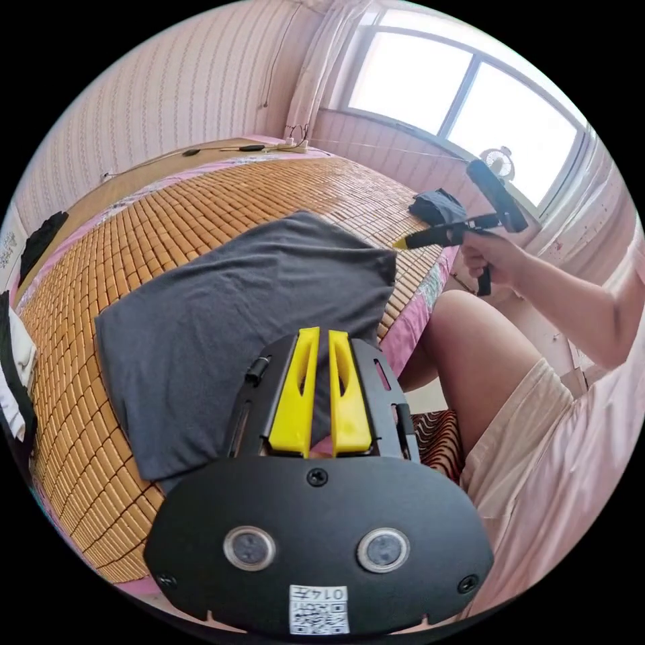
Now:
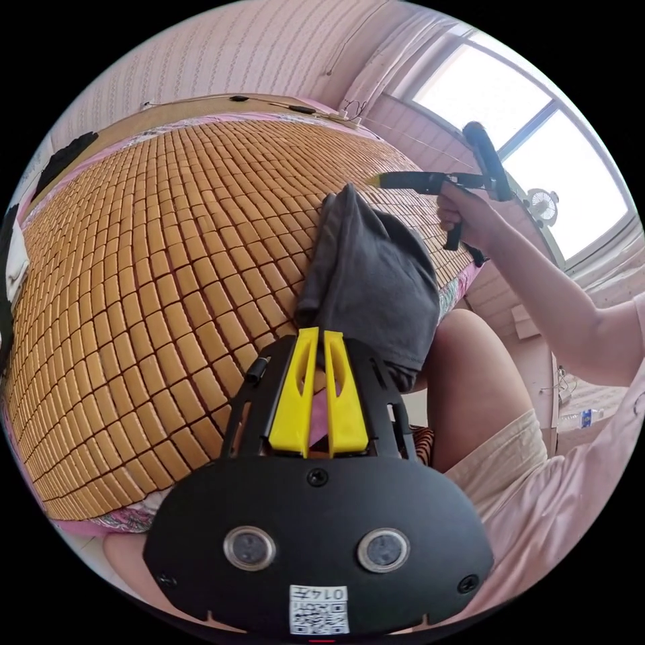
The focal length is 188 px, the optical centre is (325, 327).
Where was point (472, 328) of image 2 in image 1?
[464, 304]
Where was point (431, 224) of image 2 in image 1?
[399, 222]
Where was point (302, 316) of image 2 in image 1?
hidden
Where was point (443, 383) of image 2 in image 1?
[450, 364]
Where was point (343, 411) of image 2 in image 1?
moved
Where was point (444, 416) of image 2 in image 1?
[459, 393]
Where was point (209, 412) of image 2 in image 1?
hidden
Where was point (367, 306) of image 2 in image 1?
[358, 316]
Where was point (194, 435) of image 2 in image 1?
hidden
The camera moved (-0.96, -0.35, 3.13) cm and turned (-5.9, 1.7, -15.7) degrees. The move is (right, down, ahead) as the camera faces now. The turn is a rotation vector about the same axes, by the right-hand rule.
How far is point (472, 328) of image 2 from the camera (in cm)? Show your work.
Same point in image 1: (464, 304)
Lens distortion: too large to triangulate
Depth ≈ 34.8 cm
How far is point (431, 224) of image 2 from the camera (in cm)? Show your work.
Same point in image 1: (399, 222)
Lens distortion: too large to triangulate
Depth ≈ 52.0 cm
